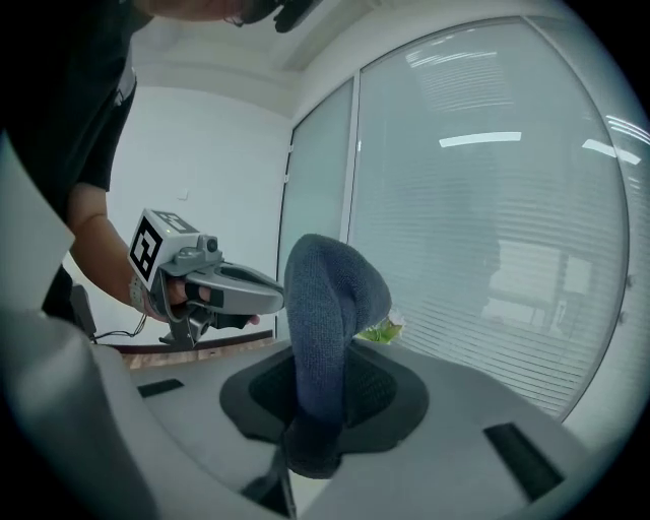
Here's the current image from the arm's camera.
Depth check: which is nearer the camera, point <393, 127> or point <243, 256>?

Of point <393, 127> and point <243, 256>, the lower depth value goes to point <393, 127>.

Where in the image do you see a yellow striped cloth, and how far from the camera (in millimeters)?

I don't see any yellow striped cloth in this image.

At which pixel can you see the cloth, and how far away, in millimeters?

<330, 306>, 82 millimeters

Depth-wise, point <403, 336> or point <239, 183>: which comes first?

In the depth comparison of point <403, 336> and point <239, 183>, the closer one is point <403, 336>.

